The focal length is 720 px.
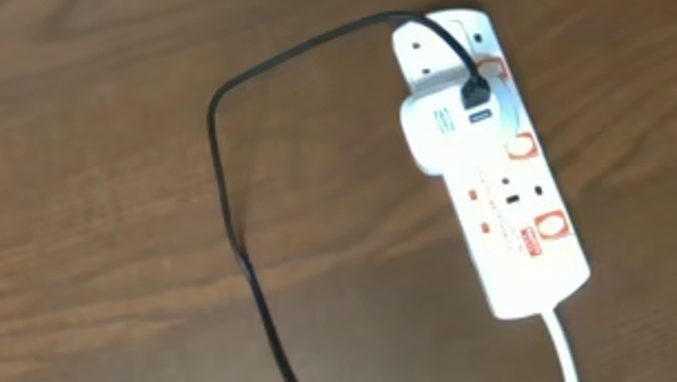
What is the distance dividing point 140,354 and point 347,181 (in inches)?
7.45

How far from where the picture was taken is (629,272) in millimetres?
472

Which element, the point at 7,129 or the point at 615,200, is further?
the point at 7,129

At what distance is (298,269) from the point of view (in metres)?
0.497

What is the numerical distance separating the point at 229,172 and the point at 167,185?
4.7 cm

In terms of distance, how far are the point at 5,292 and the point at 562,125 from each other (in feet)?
1.359

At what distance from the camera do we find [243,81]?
0.526m

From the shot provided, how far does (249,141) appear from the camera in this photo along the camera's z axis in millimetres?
517

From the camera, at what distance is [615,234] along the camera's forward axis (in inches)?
18.77

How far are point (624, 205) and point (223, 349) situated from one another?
0.286 m

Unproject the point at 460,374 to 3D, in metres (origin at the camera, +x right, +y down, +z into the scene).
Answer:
(0.079, 0.120, 0.472)

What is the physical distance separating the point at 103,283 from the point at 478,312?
26.4 centimetres

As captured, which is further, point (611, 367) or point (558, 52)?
point (558, 52)

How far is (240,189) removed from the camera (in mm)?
511

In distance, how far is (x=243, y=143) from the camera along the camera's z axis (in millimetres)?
517

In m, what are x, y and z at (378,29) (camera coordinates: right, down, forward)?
(0.028, -0.115, 0.520)

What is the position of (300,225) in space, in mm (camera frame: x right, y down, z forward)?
(-27, 24, 502)

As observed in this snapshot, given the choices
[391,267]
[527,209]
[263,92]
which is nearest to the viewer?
[527,209]

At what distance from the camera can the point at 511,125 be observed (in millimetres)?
442

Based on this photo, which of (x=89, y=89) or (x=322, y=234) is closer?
(x=322, y=234)

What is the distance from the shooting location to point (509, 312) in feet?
1.488

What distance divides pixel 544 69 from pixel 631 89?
5.8cm

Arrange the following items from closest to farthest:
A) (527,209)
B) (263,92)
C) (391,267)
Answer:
(527,209) < (391,267) < (263,92)
